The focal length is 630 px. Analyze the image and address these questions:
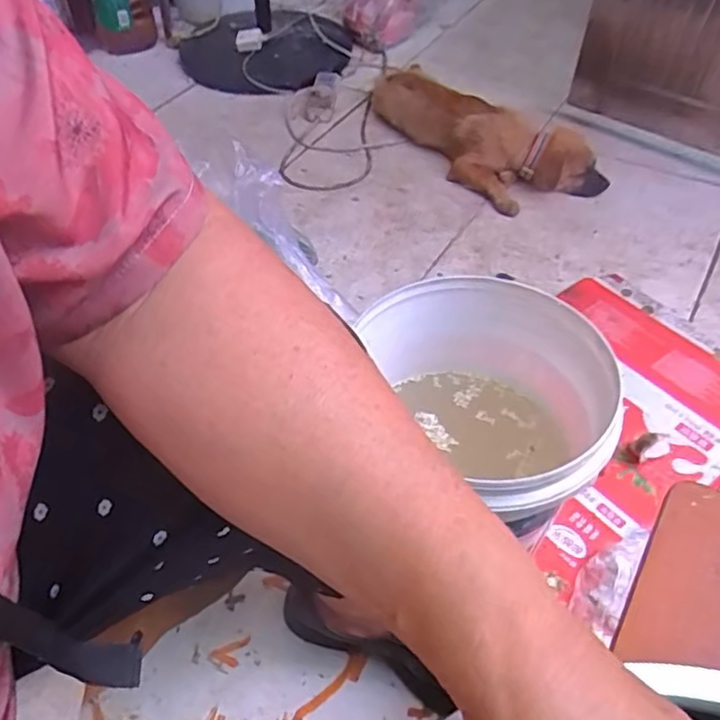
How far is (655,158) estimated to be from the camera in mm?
1387

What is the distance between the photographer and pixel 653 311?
1040 millimetres

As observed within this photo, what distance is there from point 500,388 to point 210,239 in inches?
22.42

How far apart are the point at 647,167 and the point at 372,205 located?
1.937 feet

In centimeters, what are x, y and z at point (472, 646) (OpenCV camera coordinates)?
(3.3, 8.6, 18.5)

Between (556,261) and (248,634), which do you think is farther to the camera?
(556,261)

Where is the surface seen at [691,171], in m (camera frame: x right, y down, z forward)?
(0.658, -0.372, 1.328)

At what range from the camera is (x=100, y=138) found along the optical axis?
0.209m

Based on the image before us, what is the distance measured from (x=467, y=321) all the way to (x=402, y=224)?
55.1 centimetres

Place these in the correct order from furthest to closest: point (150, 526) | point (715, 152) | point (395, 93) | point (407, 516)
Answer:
point (395, 93)
point (715, 152)
point (150, 526)
point (407, 516)

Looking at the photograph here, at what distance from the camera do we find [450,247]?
116.6cm

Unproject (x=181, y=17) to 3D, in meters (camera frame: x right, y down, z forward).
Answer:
(-0.521, -0.989, 1.873)

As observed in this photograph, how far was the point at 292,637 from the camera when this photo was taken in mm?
677

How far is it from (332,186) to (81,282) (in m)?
1.176

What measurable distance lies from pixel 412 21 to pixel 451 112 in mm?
967

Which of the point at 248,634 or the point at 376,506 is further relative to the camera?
the point at 248,634

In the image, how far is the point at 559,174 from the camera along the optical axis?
4.085 feet

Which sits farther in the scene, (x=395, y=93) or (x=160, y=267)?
(x=395, y=93)

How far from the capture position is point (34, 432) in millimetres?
228

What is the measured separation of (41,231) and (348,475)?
0.412 feet

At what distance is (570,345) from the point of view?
2.157 feet

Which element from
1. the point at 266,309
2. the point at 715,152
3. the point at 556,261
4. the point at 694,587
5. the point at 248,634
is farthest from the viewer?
the point at 715,152

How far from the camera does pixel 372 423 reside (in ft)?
0.712
